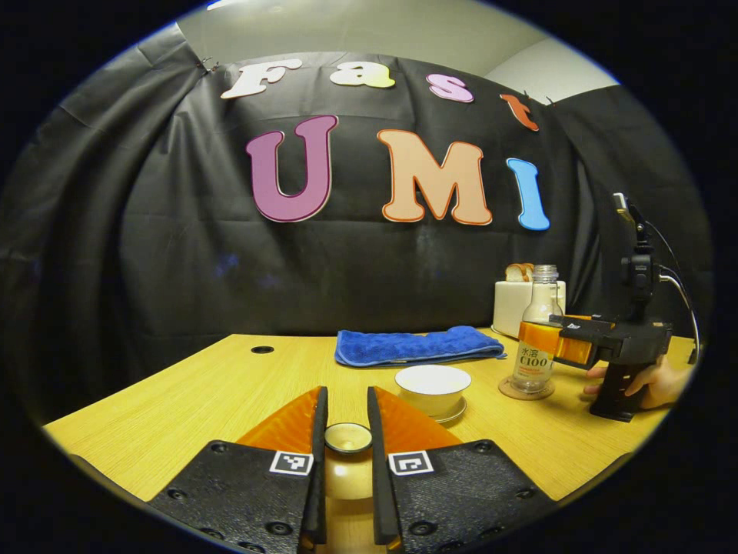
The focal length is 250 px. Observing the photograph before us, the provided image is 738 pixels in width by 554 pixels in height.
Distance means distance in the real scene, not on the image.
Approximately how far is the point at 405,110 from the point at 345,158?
305mm

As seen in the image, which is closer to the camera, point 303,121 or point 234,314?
point 303,121

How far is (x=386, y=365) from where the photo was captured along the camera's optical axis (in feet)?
1.37

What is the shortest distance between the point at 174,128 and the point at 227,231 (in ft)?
1.69

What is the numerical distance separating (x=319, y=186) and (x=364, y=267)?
259 mm

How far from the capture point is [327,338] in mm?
645

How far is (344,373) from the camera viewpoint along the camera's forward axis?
39.9 centimetres

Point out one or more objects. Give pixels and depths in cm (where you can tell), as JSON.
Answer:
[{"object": "open teacup", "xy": [433, 388], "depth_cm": 23.2}, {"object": "bench", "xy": [202, 400], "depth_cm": 23.7}, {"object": "teacup lid", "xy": [348, 437]}]

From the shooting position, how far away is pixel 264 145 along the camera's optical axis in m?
0.57

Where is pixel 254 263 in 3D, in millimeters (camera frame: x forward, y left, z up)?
(612, 307, 43)

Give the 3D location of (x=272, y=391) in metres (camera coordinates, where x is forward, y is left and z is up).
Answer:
(0.306, 0.139, -0.192)

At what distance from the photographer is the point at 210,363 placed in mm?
381

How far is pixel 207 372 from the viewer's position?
0.34 m

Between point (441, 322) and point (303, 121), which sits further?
point (441, 322)

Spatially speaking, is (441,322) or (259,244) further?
(441,322)

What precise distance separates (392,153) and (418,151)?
0.263 feet

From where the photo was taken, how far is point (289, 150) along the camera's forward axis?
58.2 centimetres

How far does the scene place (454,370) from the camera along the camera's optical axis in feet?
0.89
